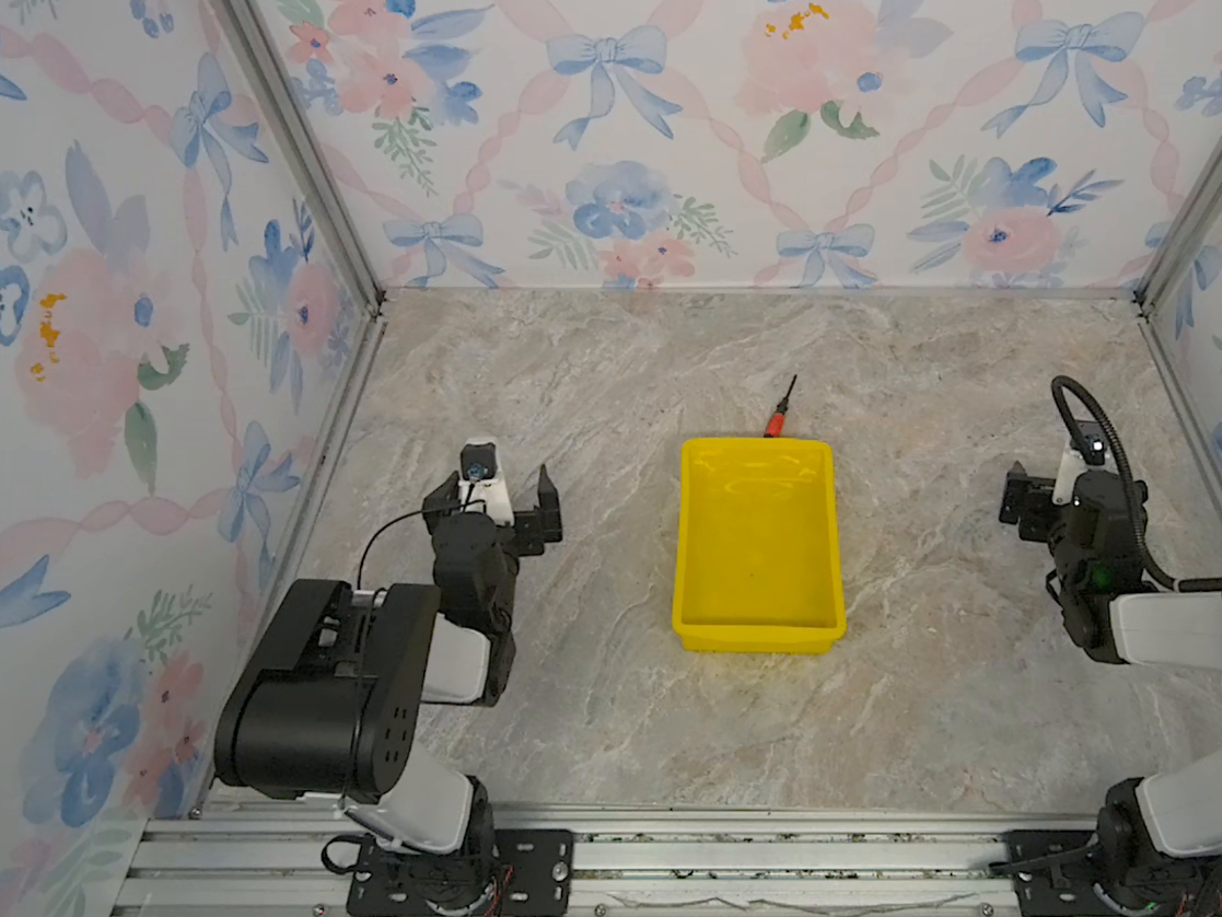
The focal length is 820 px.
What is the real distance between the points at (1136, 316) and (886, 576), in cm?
61.0
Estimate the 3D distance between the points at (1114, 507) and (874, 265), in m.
0.588
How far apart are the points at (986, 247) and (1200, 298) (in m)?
0.306
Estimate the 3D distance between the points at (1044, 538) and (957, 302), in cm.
44.3
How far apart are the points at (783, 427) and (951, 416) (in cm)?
22.6
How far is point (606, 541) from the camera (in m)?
0.972
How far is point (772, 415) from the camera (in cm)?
108.5
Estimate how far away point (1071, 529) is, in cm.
76.2
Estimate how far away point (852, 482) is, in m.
1.024
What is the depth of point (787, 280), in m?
1.250
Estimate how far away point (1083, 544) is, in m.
0.752
